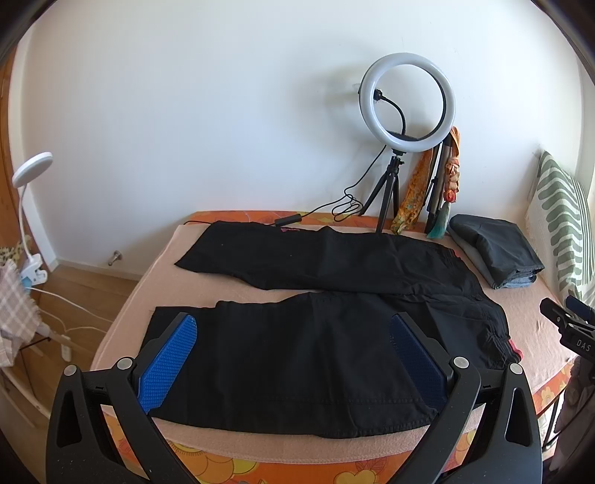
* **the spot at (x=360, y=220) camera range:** 62 cm
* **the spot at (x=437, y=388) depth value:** 6 cm
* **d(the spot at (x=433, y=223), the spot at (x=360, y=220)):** 21 cm
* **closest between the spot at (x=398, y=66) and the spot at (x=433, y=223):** The spot at (x=398, y=66)
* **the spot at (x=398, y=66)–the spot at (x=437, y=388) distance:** 64 cm
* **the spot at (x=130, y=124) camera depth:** 49 cm
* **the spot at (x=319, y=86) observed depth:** 45 cm
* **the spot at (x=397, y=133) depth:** 46 cm
